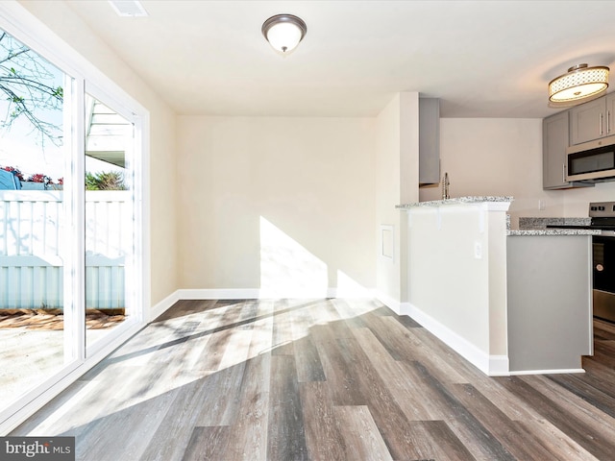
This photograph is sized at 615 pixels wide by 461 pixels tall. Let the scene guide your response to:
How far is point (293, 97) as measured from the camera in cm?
377

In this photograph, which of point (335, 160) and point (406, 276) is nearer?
point (406, 276)

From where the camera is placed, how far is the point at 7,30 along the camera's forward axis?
1.71 meters

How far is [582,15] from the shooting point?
2.32 m

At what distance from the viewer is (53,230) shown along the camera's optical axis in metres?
2.09

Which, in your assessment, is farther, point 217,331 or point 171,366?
point 217,331

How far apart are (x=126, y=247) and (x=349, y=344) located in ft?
7.56

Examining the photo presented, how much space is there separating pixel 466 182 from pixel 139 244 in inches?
165

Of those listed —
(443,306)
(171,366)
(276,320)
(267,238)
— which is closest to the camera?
(171,366)

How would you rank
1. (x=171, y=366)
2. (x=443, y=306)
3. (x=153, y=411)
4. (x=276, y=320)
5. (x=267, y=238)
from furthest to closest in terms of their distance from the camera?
(x=267, y=238)
(x=276, y=320)
(x=443, y=306)
(x=171, y=366)
(x=153, y=411)

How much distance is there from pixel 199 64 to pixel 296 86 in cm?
99

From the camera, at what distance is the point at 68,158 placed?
7.33 feet

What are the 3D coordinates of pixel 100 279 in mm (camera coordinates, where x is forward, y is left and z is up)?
(2723, 1721, -411)

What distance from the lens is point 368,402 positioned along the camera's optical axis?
75.1 inches

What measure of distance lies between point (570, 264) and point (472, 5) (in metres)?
1.89

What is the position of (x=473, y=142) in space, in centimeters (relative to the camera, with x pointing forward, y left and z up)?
(459, -232, 123)

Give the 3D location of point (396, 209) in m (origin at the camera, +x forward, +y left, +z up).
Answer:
(3.82, -1.04, 0.24)

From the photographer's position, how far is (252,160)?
449cm

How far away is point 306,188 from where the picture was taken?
4516 millimetres

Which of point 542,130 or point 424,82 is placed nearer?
point 424,82

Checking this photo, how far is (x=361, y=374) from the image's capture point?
228 cm

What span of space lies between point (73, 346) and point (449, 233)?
9.80 feet

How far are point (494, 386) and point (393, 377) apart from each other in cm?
62
